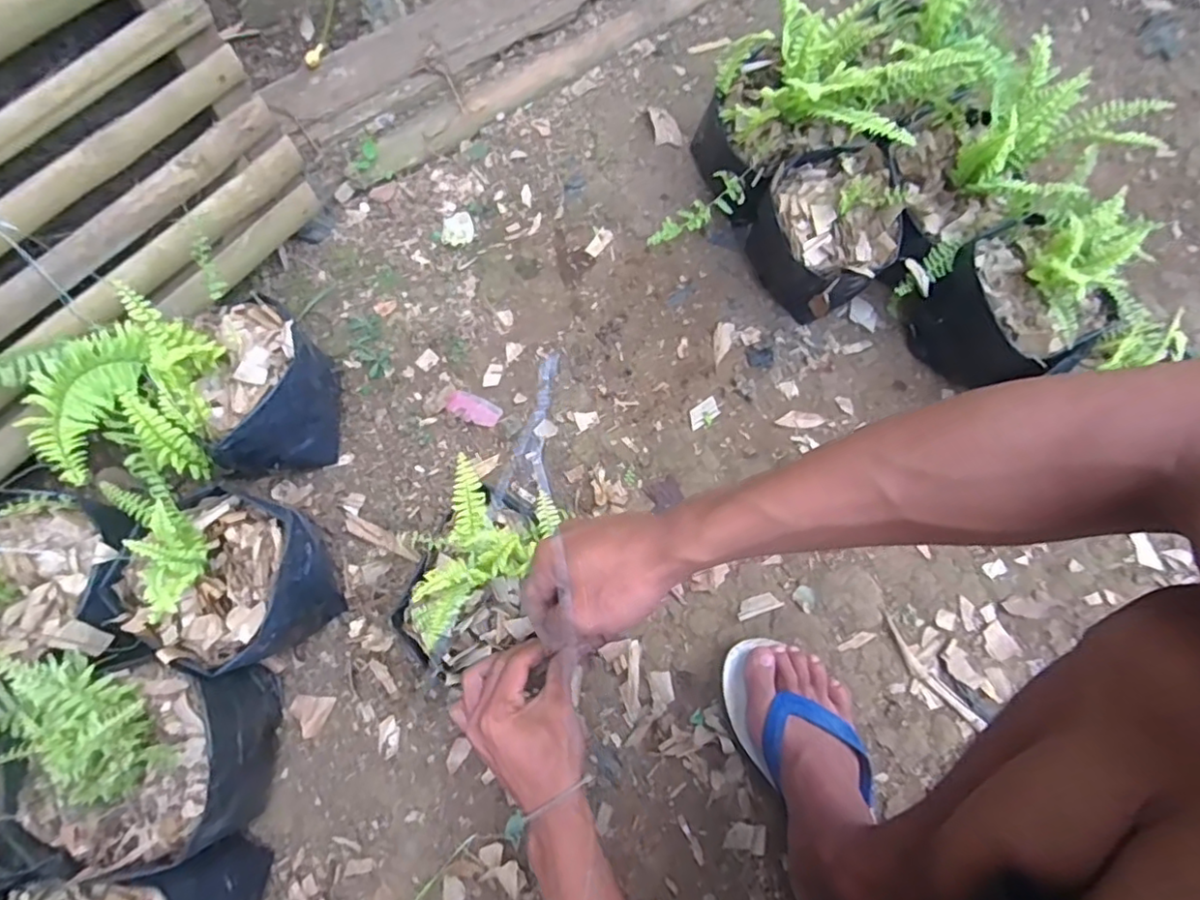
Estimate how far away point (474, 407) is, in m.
0.703
